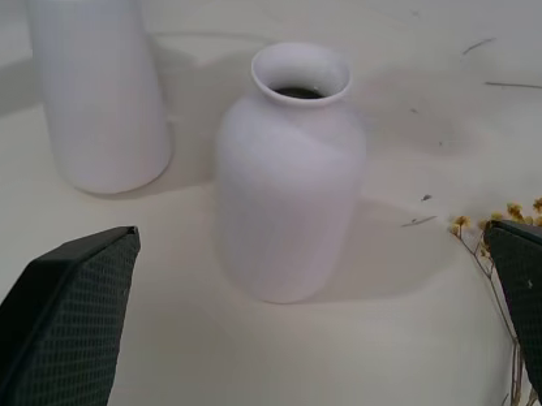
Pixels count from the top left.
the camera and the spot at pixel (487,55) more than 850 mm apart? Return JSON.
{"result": false}

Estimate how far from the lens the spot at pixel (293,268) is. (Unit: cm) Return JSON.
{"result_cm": 27.8}

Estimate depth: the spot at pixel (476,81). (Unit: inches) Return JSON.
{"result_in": 18.9}

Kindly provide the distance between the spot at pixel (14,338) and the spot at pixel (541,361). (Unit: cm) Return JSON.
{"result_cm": 7.8}

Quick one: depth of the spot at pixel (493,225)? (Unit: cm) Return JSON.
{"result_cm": 10.2}

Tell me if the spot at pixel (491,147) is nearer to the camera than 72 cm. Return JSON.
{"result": true}

